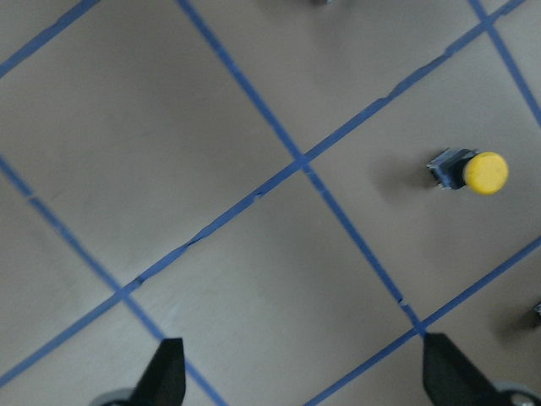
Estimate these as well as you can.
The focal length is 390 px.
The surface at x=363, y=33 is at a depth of 15.3 in.
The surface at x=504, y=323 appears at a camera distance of 18.7 in.
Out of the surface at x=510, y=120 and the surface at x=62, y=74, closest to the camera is the surface at x=62, y=74.
